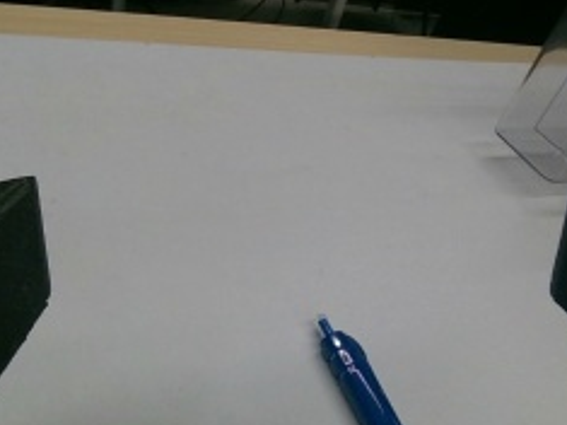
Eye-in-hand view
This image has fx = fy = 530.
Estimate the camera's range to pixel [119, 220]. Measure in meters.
0.247

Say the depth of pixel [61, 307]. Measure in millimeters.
207

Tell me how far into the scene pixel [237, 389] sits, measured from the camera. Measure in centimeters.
20.1

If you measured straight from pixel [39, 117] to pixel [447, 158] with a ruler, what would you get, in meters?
0.264

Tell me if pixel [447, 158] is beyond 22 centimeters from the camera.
Yes.

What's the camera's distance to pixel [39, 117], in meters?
0.288

